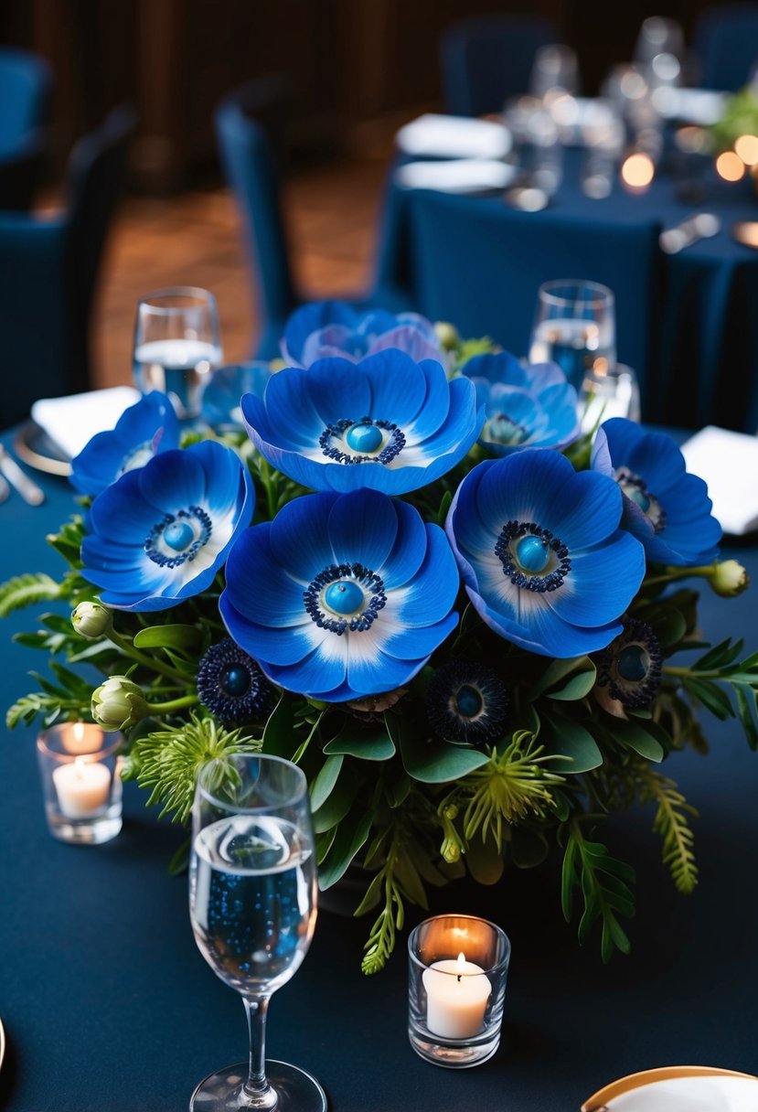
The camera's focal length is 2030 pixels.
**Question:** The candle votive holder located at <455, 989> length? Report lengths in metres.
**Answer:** 0.07 metres.

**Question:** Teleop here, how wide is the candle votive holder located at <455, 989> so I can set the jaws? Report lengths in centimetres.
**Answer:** 5 centimetres.

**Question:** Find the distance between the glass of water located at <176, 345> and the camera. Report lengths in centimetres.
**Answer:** 141 centimetres.

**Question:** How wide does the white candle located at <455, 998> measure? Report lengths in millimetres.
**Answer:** 29 millimetres.

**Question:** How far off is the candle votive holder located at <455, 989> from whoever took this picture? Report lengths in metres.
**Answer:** 0.94 metres.

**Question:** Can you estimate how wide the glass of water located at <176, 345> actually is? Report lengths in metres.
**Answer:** 0.06 metres.

